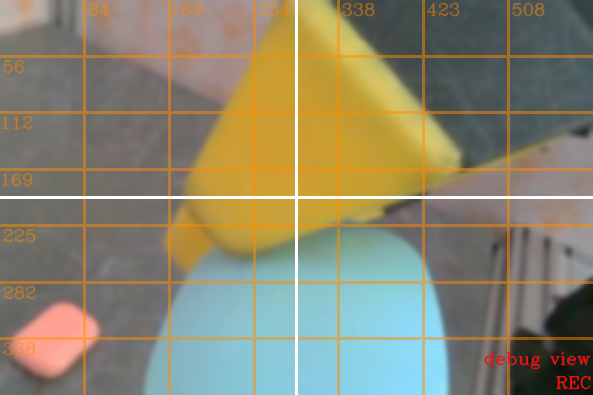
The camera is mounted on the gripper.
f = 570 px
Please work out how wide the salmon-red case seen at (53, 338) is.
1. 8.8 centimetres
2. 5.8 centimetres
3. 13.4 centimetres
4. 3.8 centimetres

2

